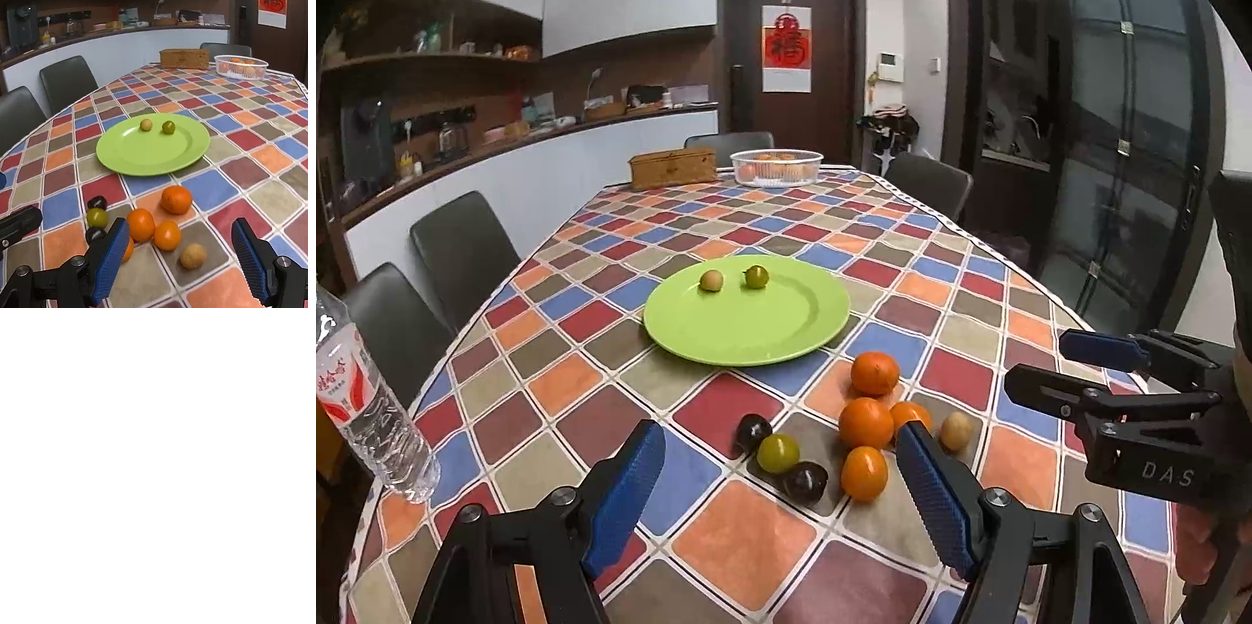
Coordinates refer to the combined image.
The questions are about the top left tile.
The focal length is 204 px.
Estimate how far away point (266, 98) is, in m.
0.624
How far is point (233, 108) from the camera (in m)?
0.545
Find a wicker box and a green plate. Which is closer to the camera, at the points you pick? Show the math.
Wicker box: at (184, 58), depth ≈ 93.8 cm
Green plate: at (124, 159), depth ≈ 35.7 cm
Compare the depths: 35.7 < 93.8
Closer: green plate
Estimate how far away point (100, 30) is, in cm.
147.6
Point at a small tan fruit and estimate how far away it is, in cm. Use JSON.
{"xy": [146, 125], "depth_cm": 42.9}
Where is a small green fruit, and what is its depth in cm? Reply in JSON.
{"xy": [168, 127], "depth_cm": 41.4}
